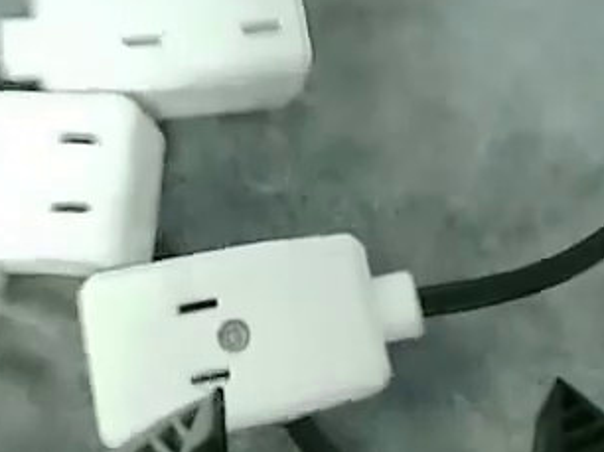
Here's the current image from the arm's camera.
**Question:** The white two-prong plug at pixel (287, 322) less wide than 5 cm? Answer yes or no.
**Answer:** Yes.

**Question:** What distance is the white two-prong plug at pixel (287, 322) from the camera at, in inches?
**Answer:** 5.7 in.

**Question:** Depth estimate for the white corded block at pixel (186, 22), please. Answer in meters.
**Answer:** 0.161 m.

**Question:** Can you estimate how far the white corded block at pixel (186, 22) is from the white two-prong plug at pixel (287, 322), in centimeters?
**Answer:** 5.8 cm.

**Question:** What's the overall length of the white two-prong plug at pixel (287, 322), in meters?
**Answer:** 0.057 m.

